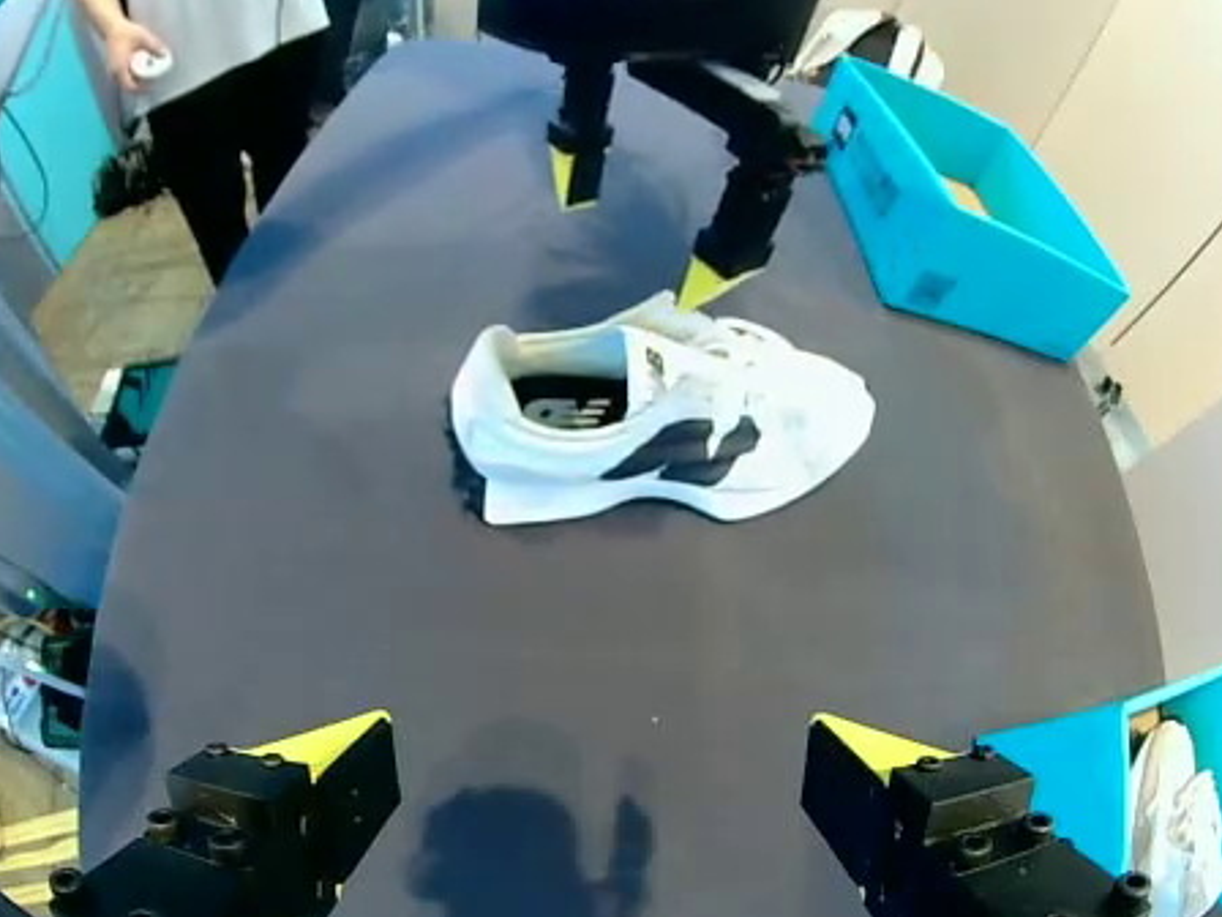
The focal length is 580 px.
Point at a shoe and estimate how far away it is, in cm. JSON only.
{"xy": [658, 424], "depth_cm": 30.0}
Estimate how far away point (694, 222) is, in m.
0.51
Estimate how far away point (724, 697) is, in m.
0.33
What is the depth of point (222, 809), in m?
0.06
